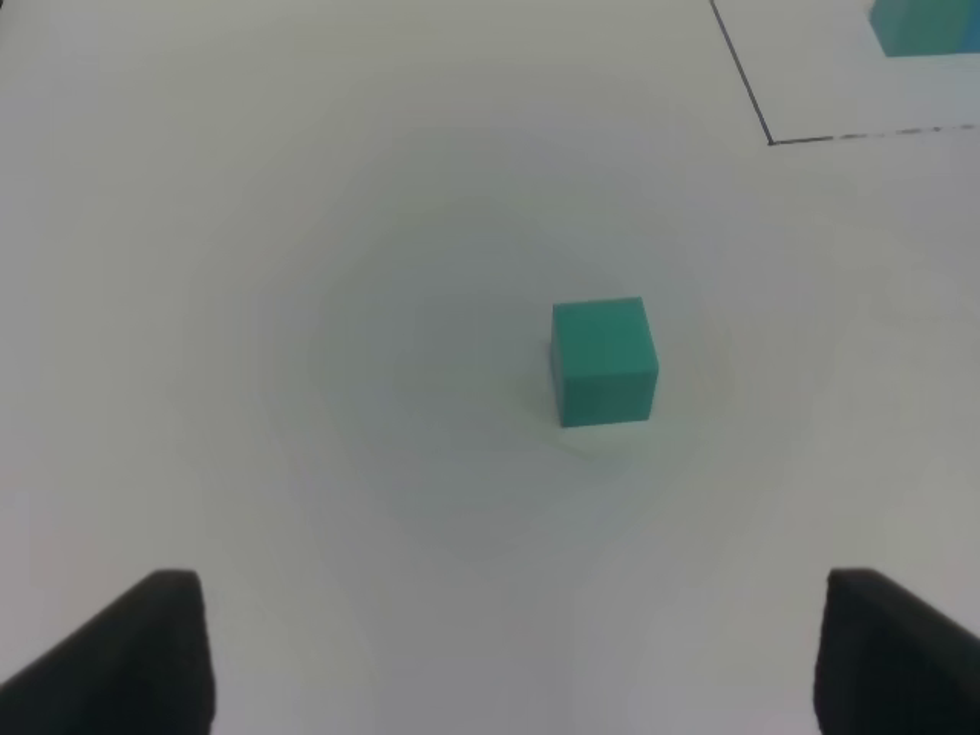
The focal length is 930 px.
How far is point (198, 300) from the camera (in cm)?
47.2
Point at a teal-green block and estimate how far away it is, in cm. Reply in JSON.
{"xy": [910, 26], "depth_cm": 56.5}
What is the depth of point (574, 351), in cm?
39.8
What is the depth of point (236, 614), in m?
0.38
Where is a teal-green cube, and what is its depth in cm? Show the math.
Position in the image: (604, 356)
Endpoints: (599, 302), (610, 422)
Size in the image = √((610 - 599)² + (422 - 302)²) = 121 px
Actual size ≈ 5.5 cm
Distance from the camera = focal length × actual size / size in the image = 930 × 5.5 / 121 = 42.3 cm
